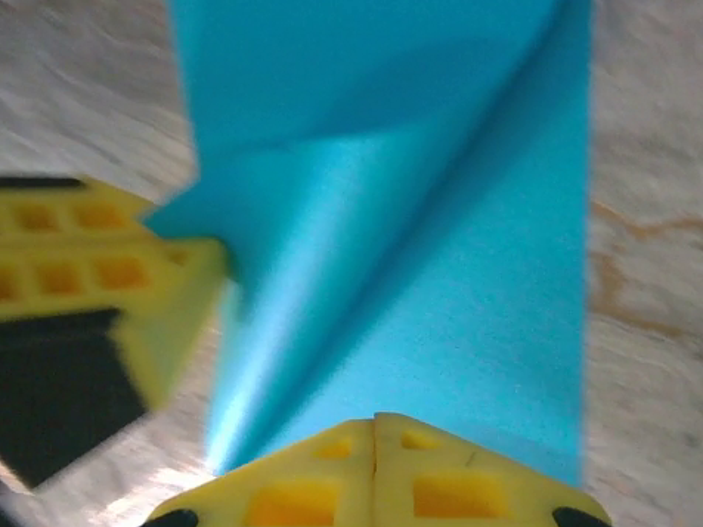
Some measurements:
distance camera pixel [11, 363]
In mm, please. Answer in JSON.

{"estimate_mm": 105}

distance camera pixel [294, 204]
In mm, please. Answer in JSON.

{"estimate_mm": 126}

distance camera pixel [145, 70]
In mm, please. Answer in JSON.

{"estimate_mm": 154}

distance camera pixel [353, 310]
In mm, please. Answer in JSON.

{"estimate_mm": 124}

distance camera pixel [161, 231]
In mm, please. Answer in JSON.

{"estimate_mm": 139}

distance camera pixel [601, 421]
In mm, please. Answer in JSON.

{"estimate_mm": 97}

